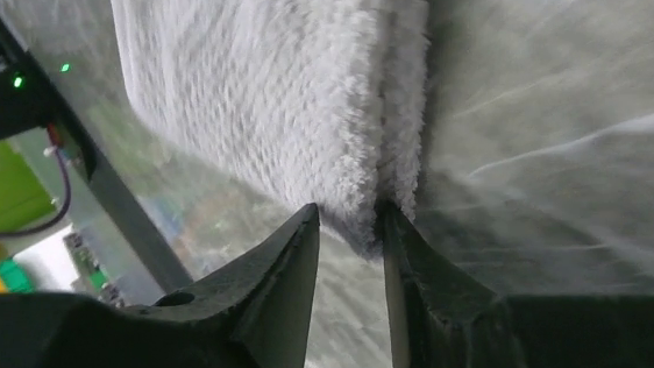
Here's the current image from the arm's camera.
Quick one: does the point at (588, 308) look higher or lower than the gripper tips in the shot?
lower
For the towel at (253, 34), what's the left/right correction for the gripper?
3.2cm left
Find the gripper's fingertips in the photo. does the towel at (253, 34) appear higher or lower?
higher
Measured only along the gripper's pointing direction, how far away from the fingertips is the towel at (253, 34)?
4.5cm
